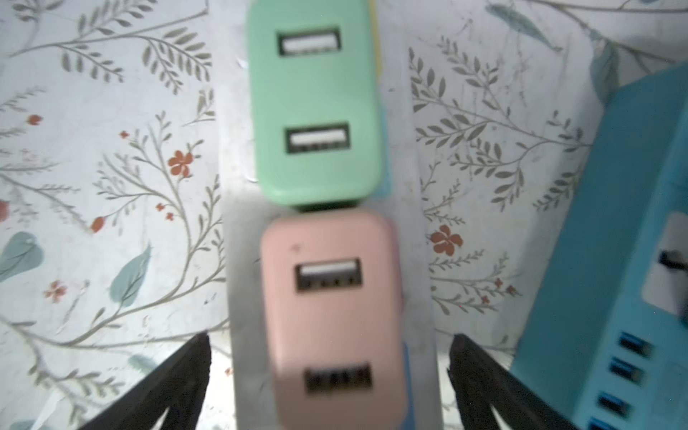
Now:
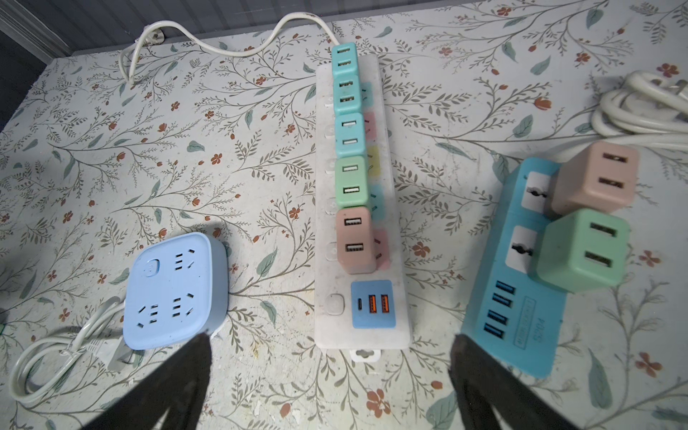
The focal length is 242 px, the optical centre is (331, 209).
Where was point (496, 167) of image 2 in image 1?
[597, 69]
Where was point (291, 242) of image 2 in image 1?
[181, 231]
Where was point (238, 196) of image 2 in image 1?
[36, 120]
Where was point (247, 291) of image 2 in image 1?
[95, 337]
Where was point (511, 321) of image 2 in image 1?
[638, 411]
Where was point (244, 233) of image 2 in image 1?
[68, 213]
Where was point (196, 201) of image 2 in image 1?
out of view
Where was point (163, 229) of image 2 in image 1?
out of view
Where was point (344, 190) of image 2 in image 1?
[293, 140]
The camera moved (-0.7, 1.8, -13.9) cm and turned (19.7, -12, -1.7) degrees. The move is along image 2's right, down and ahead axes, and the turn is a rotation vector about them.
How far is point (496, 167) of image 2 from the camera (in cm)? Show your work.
In image 1: (597, 69)
Lens distortion: small, but non-square pixels can throw off triangulation
Depth by eye ≈ 24.5 cm
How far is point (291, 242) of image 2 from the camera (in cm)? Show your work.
In image 1: (181, 231)
Lens distortion: small
Corrected for the turn = (181, 231) rotated by (-19.7, 12, 1.7) degrees = (233, 310)
Parallax in y = 310 − 242 = 68 px
Pixels from centre = 310 − 209 = 101 px
Depth = (focal length × move down − pixels from centre × move ahead) ÷ parallax = (242 × 1.8 − 101 × (-13.9)) ÷ 68 = (435.6 − (-1403.9)) ÷ 68 = 1839.5 ÷ 68 = 27.1 cm
